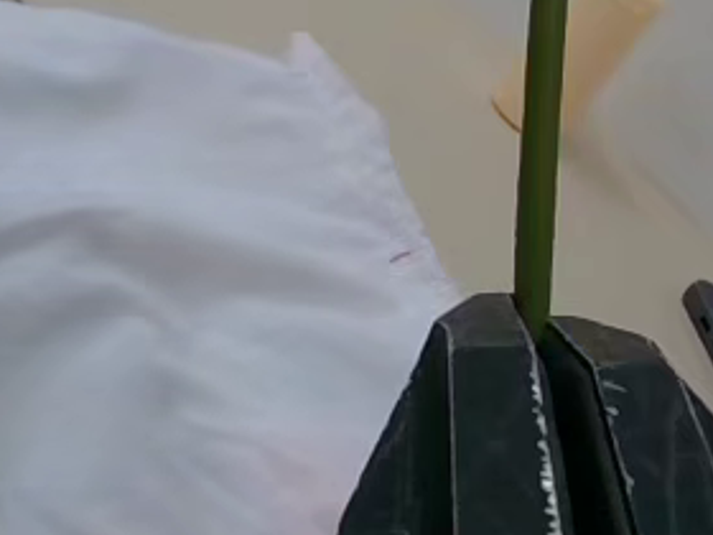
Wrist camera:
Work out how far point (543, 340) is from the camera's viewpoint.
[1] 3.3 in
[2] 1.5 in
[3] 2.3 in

1

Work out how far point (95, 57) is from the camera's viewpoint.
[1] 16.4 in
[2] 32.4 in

1

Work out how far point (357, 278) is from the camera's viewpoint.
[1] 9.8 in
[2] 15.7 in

2

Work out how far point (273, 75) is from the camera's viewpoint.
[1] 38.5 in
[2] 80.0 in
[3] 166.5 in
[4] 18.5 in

4

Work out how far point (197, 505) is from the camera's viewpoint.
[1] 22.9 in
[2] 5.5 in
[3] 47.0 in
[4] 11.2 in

4

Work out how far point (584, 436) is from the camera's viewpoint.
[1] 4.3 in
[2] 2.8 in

2

